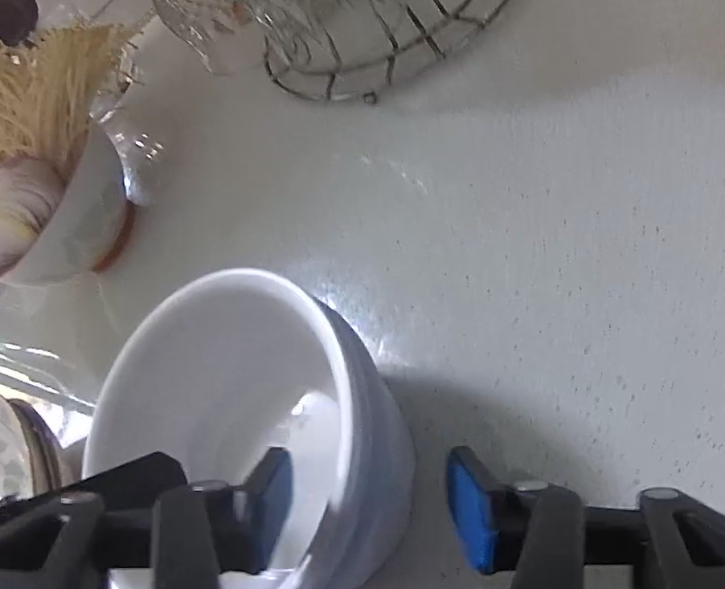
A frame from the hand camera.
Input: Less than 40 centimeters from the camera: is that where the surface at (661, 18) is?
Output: yes
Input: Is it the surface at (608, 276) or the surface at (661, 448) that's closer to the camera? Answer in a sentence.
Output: That would be the surface at (661, 448).
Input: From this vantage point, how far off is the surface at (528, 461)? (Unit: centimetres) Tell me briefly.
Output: Roughly 17.7 centimeters from the viewpoint.
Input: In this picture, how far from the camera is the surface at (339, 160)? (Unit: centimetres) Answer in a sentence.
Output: I'd say 27.7 centimeters.
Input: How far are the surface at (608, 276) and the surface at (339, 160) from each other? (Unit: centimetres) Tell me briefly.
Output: Approximately 14.1 centimeters.
